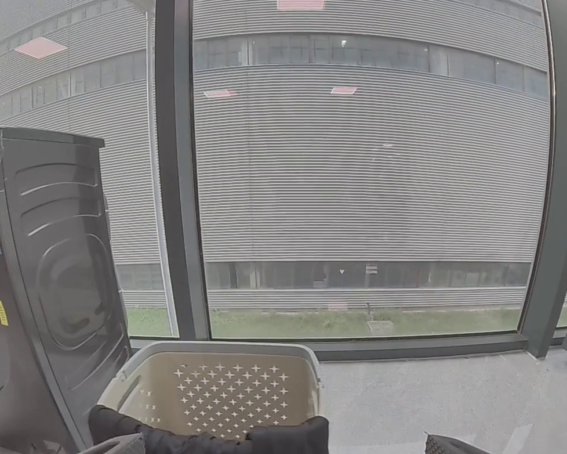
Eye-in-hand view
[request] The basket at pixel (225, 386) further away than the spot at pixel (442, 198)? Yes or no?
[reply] No.
